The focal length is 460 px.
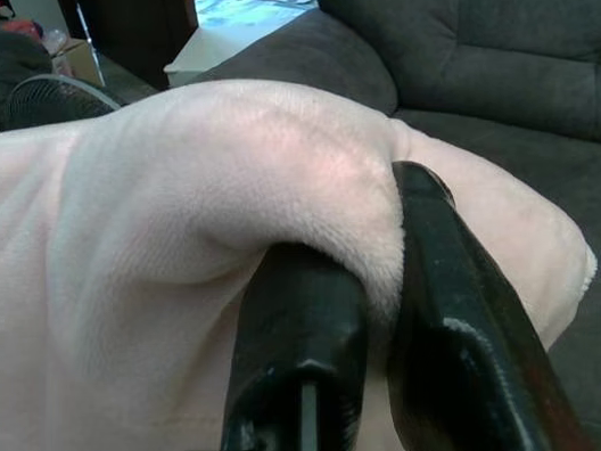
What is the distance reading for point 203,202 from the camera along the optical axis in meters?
0.06

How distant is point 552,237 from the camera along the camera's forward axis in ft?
0.33

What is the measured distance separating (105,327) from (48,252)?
0.097 ft

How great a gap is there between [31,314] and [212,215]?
67mm

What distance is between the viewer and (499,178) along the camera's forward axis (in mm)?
109

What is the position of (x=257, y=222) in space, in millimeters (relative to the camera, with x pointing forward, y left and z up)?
(60, 6, 0)

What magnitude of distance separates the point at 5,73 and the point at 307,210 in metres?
0.96

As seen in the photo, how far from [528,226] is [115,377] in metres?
0.09

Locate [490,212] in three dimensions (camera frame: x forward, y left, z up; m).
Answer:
(0.101, -0.041, 0.003)

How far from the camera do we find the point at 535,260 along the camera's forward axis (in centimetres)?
9.7

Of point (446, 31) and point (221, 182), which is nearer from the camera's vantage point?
point (221, 182)

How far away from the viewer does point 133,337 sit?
0.266 feet

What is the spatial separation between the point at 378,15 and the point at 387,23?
22 millimetres

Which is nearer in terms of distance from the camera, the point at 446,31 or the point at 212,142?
the point at 212,142

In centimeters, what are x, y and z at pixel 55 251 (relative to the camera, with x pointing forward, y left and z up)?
(9.4, 5.0, -0.5)

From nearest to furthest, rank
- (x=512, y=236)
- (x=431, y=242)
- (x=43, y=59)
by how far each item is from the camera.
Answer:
(x=431, y=242) → (x=512, y=236) → (x=43, y=59)

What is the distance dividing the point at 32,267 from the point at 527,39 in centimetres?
83.3

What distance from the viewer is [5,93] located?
0.81 m

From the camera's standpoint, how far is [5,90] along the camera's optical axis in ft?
2.66

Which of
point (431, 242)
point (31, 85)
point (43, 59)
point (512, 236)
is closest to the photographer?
point (431, 242)

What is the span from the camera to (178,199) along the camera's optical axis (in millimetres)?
64

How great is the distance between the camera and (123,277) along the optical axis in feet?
0.24

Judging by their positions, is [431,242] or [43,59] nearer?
[431,242]
